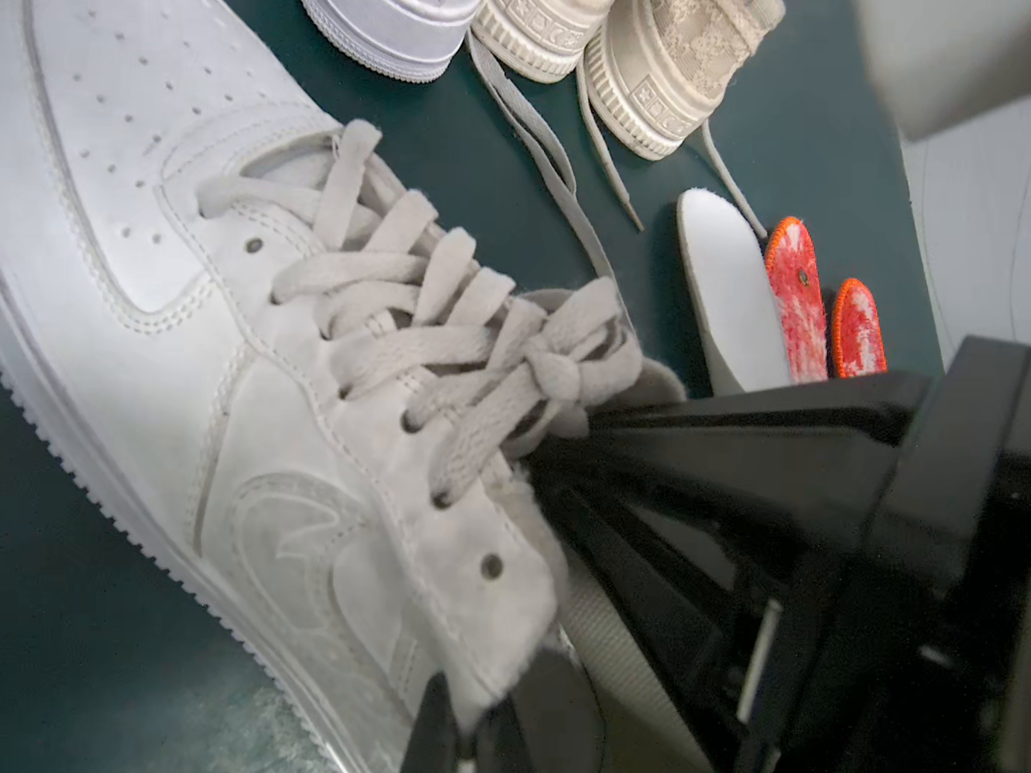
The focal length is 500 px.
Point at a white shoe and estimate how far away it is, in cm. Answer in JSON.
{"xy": [269, 362], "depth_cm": 10.1}
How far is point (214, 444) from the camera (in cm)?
10.2
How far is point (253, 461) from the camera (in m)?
0.100
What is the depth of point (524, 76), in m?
0.259
